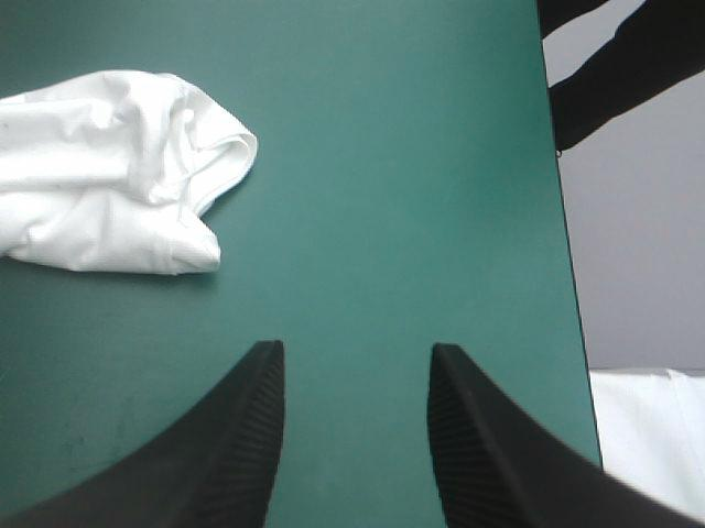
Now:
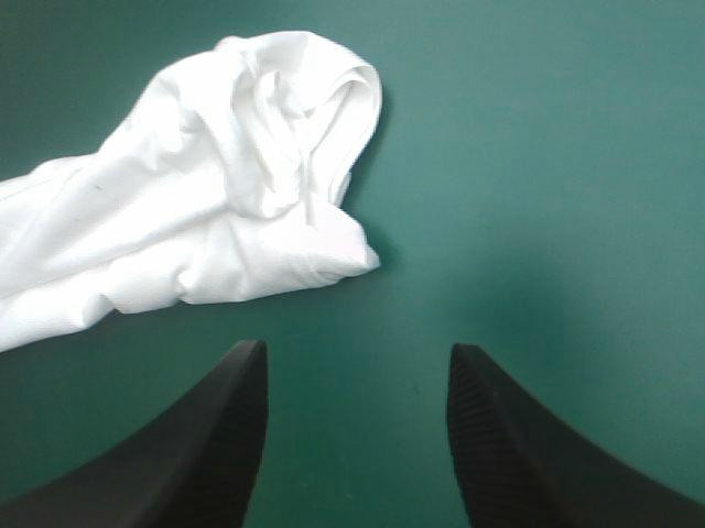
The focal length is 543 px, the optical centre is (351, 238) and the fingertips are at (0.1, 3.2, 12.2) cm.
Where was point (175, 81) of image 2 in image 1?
[126, 81]
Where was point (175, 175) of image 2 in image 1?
[81, 146]
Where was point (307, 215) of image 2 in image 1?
[179, 214]
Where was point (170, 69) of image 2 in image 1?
[119, 72]
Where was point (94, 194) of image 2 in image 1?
out of view
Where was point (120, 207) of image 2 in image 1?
[11, 150]
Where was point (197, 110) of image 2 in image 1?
[140, 106]
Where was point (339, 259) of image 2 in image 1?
[198, 250]
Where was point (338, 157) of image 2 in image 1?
[209, 187]
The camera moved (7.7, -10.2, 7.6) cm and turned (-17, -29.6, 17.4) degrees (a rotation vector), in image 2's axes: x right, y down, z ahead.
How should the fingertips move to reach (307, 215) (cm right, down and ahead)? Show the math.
Same point in image 1: (179, 214)
Lens distortion: small
Without the rotation = (179, 214) rotated by (17, 29.6, -17.4) degrees = (438, 59)
Parallax in y = 59 - 215 = -156 px
Pixels from centre = 59 - 238 = -179 px
Depth = (focal length * move down - pixels from centre * move ahead) / parallax = (543 * (-10.2) - (-179) * 7.6) / (-156) = (-5538.6 - (-1360.4)) / (-156) = -4178.2 / (-156) = 26.8 cm
Right of the camera = (x - centre x) * depth / focal length = (307 - 351) * 26.8 / 543 = -2.2 cm
Down from the camera = (y - centre y) * depth / focal length = (215 - 238) * 26.8 / 543 = -1.1 cm
Offset = (right, down, depth) - fingertips = (-2.2, -1.1, 26.8) - (0.1, 3.2, 12.2) = (-2.3, -4.3, 14.6) cm
Between the fingers? no
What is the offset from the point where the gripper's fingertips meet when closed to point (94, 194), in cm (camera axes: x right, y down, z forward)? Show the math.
Same point in image 1: out of view, so can't triangulate
Estimated depth ≈ 33.3 cm
Right of the camera ≈ -15.6 cm
Down from the camera ≈ -2.7 cm
Offset = (right, down, depth) - fingertips = (-15.6, -2.7, 33.3) - (0.1, 3.2, 12.2) = (-15.7, -5.9, 21.1) cm
Between the fingers? no
